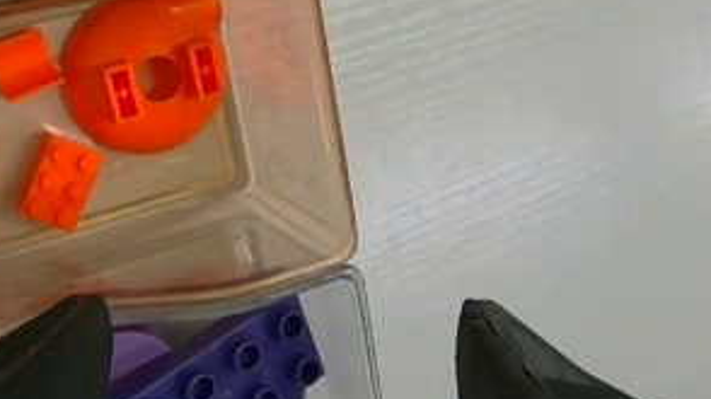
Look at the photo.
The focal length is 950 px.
If we keep only the pixel columns to the right of the purple brick at pixel (x=230, y=388)'s center, is the small orange plastic brick at pixel (x=64, y=177)'s center kept?
A. no B. yes
Answer:
A
If a claw at its widest opening fit the purple brick at pixel (x=230, y=388) with no room to spare, could it pick up the small orange plastic brick at pixel (x=64, y=177)?
A. no B. yes
Answer:
B
Starting above the small orange plastic brick at pixel (x=64, y=177), does the gripper need to move right in the image to reach the purple brick at pixel (x=230, y=388)?
A. yes B. no
Answer:
A
After setting the jaws for the purple brick at pixel (x=230, y=388) and then reaching for the small orange plastic brick at pixel (x=64, y=177), is the jaw gap too wide or too narrow?
A. too narrow B. too wide
Answer:
B
